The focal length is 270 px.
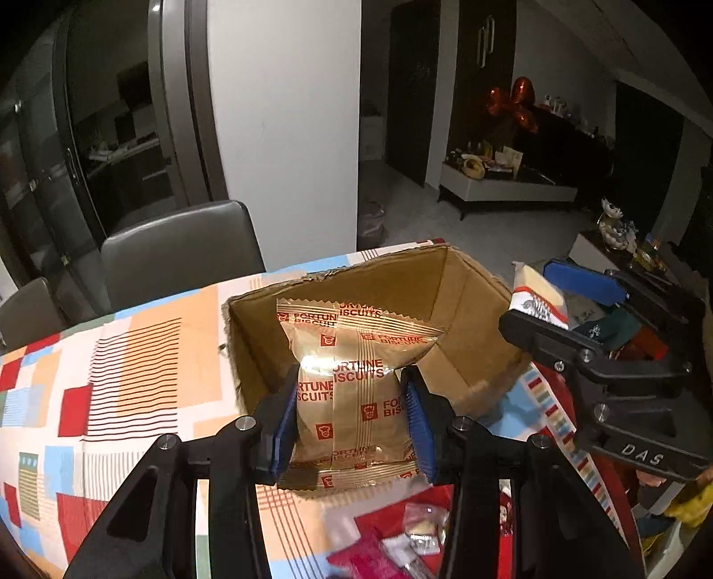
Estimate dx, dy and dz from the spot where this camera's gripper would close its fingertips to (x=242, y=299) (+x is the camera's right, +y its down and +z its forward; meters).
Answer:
(-0.093, -0.037, 0.085)

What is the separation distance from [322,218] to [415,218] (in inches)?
41.74

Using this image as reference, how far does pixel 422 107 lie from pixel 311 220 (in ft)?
6.240

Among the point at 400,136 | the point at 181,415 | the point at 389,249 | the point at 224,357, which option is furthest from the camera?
the point at 400,136

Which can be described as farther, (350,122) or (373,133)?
(373,133)

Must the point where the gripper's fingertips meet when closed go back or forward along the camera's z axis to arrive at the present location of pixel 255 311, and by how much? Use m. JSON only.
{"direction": "forward", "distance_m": 0.097}

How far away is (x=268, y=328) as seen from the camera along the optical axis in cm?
24.7

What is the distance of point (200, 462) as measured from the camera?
63 mm

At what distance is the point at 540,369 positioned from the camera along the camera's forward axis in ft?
1.070

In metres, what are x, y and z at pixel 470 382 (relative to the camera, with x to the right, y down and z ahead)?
(0.144, 0.098, 0.307)

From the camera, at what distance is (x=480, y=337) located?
0.895ft

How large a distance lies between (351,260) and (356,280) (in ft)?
0.800

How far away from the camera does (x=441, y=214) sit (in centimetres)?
217.5

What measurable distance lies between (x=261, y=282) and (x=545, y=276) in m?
0.414

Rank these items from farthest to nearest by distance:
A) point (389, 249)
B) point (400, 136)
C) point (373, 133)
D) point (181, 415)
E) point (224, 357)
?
point (373, 133)
point (400, 136)
point (389, 249)
point (224, 357)
point (181, 415)

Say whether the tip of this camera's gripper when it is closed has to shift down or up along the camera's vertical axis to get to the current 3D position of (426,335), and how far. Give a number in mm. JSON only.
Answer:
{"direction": "up", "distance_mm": 22}

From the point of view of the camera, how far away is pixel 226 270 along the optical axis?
0.492 meters

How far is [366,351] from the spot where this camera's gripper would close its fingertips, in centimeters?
3.7

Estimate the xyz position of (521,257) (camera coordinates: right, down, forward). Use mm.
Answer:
(1274, -342, 1781)

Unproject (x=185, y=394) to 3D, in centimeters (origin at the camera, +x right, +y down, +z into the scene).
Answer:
(-22.5, 12.3, 30.1)

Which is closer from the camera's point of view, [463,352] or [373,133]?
[463,352]

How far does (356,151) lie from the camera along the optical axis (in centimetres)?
110.1

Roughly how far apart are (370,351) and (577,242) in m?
2.057

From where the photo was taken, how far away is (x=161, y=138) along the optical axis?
35.46 inches

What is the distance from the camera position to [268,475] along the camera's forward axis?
0.064 metres

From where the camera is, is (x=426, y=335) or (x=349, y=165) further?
(x=349, y=165)

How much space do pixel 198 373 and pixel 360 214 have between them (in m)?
1.466
